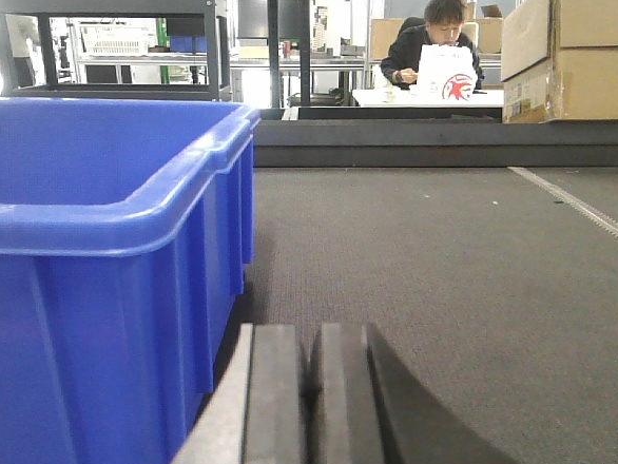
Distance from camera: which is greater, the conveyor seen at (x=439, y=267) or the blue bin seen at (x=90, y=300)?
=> the conveyor
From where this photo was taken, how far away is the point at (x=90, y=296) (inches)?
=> 7.9 in
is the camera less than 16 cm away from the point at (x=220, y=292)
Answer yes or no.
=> no
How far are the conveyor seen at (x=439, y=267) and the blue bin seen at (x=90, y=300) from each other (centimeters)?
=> 40.8 cm
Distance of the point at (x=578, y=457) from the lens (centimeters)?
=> 30.1 cm
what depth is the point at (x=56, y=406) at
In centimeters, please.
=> 22.2 cm
